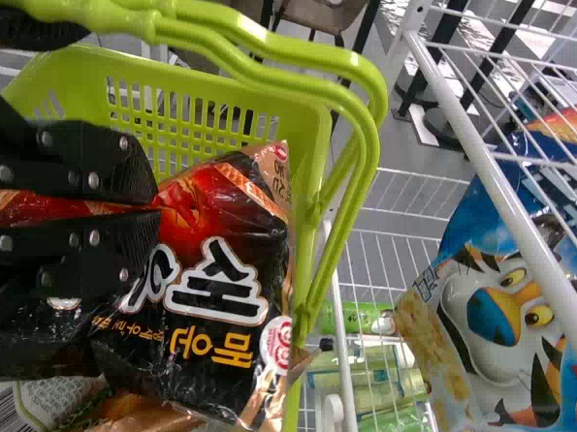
For this image, determine the depth of the spot at pixel (568, 183). [m] Leave out the unit. -> 0.317
What's farther from the viewpoint: the spot at pixel (314, 413) or the spot at pixel (498, 342)? -> spot at pixel (314, 413)
Estimate the distance from the camera to the spot at pixel (398, 350). [m] Leave out the unit. -> 0.660
